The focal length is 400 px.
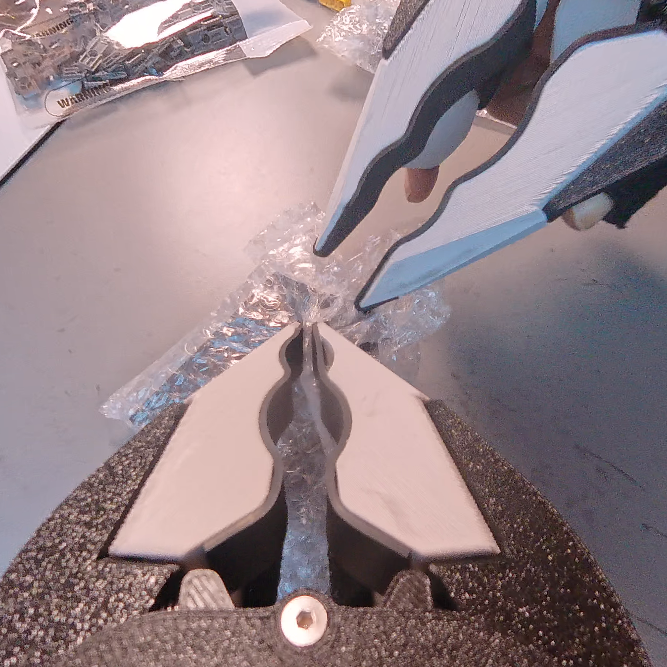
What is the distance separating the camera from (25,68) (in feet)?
0.85

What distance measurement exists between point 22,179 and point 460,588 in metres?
0.30

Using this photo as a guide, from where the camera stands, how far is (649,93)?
0.10 metres

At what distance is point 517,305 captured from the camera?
0.726 ft

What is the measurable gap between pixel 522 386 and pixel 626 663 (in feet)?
0.53

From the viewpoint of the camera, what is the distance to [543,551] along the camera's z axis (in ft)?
0.21

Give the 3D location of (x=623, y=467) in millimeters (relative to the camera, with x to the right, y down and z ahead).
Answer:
(134, 64, 187)

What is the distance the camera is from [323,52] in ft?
0.98

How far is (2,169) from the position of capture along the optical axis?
23.9 cm

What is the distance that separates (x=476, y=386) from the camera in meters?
0.20

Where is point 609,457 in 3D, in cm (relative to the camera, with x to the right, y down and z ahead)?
(12.9, 6.0, 18.8)

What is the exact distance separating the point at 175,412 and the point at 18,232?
0.687 ft

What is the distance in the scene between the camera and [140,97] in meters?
0.27

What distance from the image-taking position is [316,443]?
17.1 cm

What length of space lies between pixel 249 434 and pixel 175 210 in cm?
19.3

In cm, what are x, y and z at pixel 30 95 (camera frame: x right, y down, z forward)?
(-18.9, -14.5, 25.4)
